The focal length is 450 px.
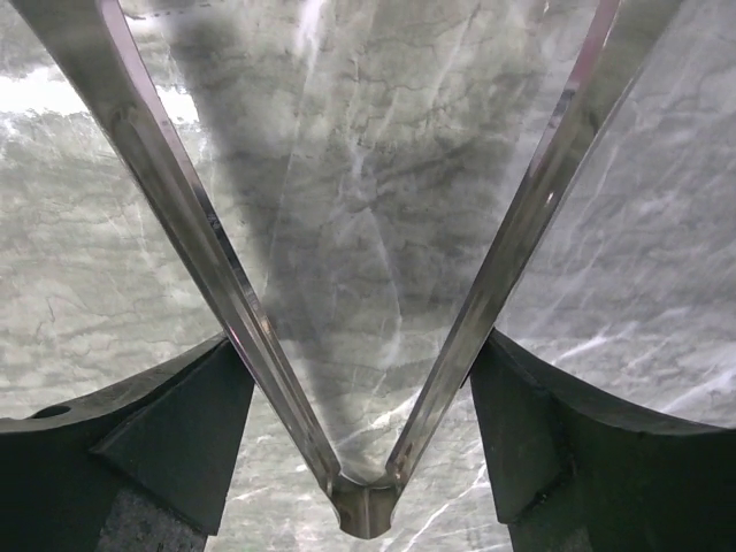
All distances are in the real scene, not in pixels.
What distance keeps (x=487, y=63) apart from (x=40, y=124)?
0.107 m

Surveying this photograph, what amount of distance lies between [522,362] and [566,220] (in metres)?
0.045

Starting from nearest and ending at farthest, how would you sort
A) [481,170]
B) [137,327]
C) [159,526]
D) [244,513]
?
[159,526], [481,170], [137,327], [244,513]

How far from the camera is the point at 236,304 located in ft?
0.384

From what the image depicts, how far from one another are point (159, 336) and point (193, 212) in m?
0.076

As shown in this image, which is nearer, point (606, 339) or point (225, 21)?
point (225, 21)

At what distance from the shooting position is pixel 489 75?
3.98 inches

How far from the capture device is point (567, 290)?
0.458 ft

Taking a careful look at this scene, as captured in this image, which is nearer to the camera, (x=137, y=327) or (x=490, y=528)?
(x=137, y=327)

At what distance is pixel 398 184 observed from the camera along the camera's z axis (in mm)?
118

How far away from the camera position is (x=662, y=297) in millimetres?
141

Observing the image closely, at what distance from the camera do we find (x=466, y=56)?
9.9cm

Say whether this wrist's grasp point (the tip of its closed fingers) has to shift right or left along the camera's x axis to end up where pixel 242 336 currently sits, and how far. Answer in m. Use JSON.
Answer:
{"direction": "left", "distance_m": 0.033}

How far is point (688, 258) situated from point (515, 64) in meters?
0.080

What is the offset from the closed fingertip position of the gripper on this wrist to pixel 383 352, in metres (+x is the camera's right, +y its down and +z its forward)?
(0.008, 0.009, 0.008)

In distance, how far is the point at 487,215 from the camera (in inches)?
4.86

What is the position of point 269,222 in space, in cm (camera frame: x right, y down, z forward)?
(-3.0, -1.4, 12.5)

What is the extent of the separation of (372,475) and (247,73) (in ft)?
0.584

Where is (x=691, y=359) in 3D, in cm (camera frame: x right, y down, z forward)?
(11.2, 3.0, 15.9)

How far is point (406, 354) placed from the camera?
0.158 metres

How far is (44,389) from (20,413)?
0.077ft

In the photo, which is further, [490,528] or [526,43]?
[490,528]

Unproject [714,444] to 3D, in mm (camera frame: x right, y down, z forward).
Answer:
(32, 16, 42)

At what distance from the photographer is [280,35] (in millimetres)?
96

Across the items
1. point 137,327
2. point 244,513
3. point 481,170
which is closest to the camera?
point 481,170

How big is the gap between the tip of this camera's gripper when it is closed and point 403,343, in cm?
1.6

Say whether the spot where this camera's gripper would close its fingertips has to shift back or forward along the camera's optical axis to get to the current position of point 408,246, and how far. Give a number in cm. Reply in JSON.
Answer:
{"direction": "back", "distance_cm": 1.9}
